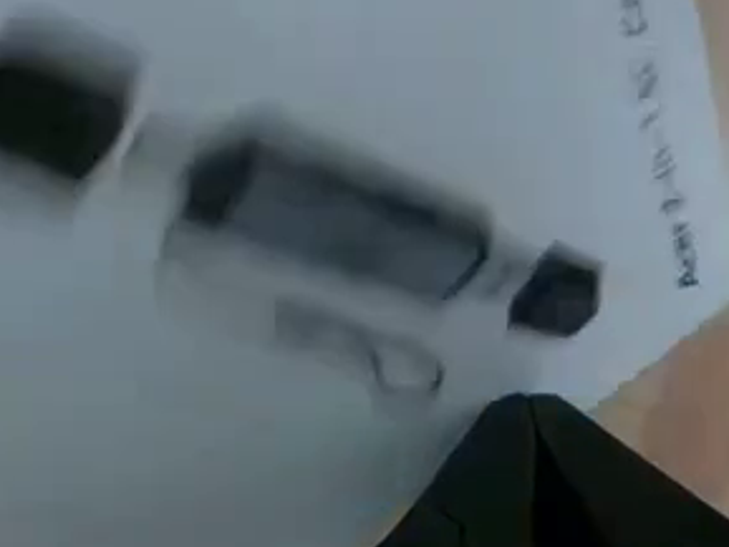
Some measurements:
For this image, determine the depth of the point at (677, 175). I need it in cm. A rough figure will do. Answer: 11
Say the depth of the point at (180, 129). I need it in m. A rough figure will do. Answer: 0.09
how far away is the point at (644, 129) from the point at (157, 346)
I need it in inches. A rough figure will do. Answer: 3
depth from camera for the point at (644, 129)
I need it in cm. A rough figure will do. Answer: 11
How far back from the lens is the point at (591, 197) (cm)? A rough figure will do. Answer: 11
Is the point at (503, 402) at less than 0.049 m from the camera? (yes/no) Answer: No
